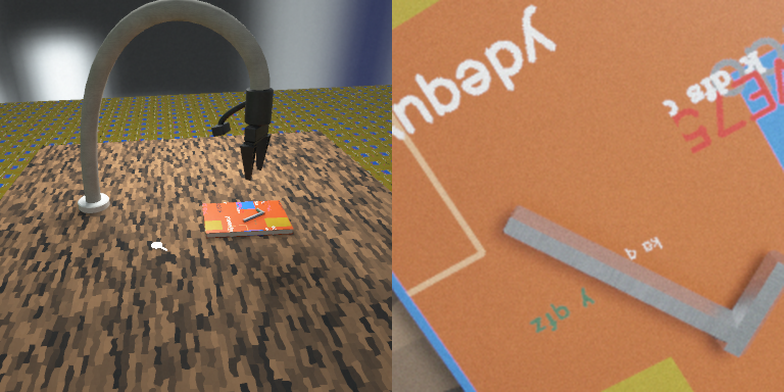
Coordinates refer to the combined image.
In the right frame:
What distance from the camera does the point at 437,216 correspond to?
0.768ft

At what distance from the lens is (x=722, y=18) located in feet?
0.692

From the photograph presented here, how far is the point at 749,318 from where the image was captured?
227mm

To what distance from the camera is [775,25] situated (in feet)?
0.690

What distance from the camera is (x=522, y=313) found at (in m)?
0.241

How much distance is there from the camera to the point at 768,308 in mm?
226

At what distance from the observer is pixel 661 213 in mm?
229

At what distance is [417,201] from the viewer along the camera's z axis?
233 millimetres

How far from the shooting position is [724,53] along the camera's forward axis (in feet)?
0.701

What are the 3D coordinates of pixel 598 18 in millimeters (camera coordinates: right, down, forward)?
(3, -44, 213)
